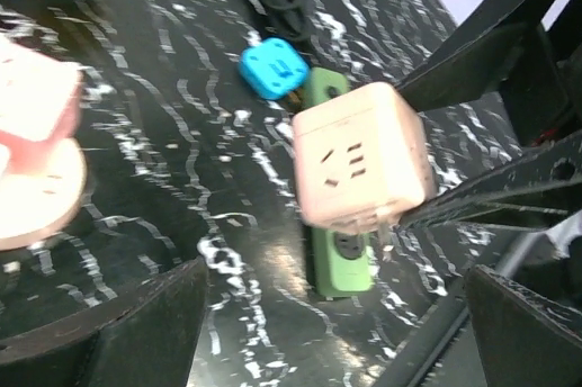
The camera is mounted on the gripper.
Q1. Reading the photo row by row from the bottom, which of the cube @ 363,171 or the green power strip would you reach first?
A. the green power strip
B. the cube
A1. A

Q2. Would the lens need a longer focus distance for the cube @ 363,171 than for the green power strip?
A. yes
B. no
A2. B

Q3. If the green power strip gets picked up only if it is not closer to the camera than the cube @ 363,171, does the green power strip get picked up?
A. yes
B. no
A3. A

